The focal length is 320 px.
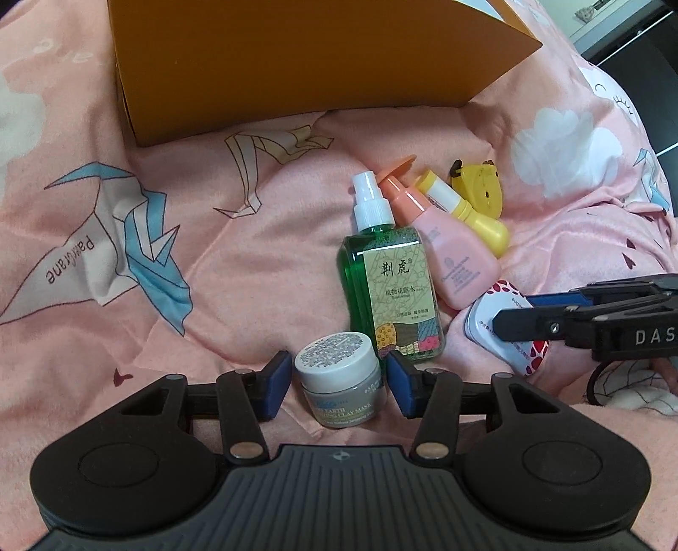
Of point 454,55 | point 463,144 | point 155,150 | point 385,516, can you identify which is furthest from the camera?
point 463,144

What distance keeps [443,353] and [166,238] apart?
166 millimetres

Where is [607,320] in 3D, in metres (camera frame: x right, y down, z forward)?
(0.117, 0.017, 0.100)

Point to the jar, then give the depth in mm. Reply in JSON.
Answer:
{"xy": [339, 384], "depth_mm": 124}

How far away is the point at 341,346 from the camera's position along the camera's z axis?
0.450 ft

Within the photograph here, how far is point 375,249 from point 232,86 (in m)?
0.119

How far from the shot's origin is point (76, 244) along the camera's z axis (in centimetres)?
10.5

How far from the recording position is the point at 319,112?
199 millimetres

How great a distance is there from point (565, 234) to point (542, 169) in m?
0.065

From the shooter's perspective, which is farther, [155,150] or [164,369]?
[155,150]

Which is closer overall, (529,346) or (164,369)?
(164,369)

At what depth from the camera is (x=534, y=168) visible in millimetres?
235

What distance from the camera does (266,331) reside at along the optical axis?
0.153 metres

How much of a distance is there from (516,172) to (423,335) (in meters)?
0.186

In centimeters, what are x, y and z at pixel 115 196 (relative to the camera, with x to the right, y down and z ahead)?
(-11.7, -4.5, 13.0)

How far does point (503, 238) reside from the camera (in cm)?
20.3

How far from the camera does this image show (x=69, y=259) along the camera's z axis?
99 millimetres

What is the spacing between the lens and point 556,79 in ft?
0.685
